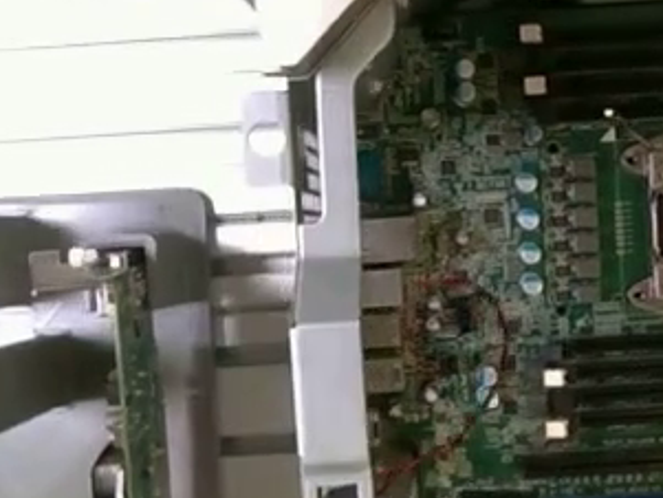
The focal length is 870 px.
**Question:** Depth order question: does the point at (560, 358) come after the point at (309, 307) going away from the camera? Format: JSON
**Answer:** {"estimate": true}

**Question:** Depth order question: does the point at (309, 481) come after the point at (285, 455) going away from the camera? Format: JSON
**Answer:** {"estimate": false}

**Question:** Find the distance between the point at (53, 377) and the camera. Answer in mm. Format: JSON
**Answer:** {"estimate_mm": 372}

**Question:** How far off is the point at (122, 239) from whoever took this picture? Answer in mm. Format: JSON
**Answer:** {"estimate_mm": 352}

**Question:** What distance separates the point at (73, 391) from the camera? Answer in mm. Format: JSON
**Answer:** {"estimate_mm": 383}

